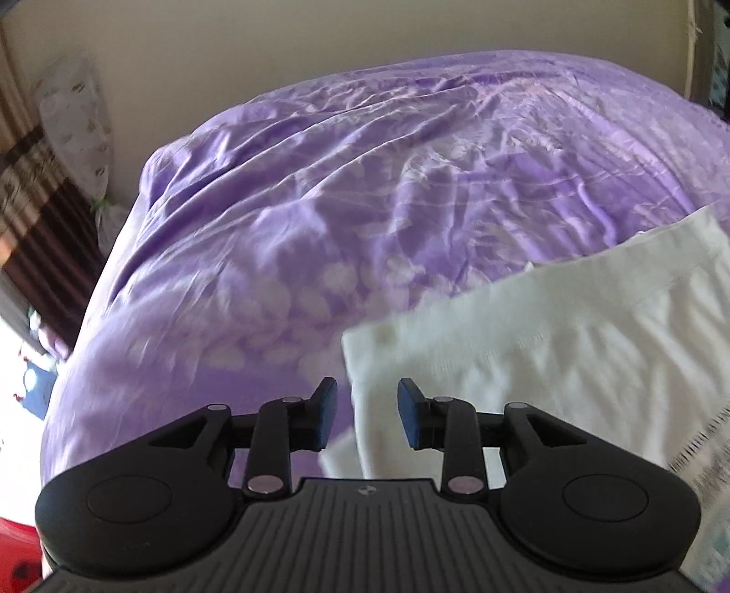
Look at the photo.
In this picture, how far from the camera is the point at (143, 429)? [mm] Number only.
202

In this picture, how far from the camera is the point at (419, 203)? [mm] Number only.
337

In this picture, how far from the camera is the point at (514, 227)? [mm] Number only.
306

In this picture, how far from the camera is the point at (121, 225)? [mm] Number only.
1297

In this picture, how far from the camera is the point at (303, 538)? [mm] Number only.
46

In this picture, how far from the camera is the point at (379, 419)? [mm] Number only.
215

